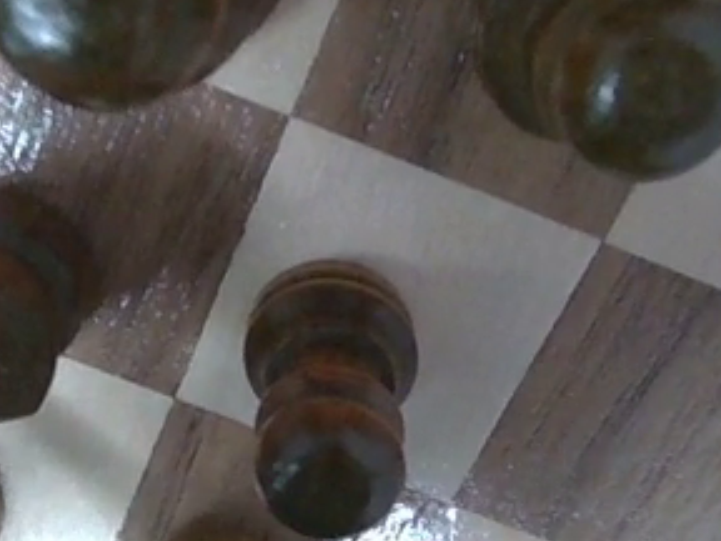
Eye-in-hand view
[request] Please tell me the depth of point 13,534 as seen from the camera. Answer in centimeters. No need to be exact.
[reply] 10
[request] the depth at point 632,226 in centimeters? No need to be exact.
[reply] 9
[request] Length of the straight line joining point 13,534 and point 143,301 in centimeters? No need to be exact.
[reply] 3
[request] Tell me how far it is between point 632,226 and point 374,432. Answer in centimeters. No need to be exact.
[reply] 3
[request] Point 579,427 and point 374,432: which is further from the camera?
[reply] point 579,427
[request] How far does the camera sit from point 121,136 in centimeters? No need to be exact.
[reply] 9
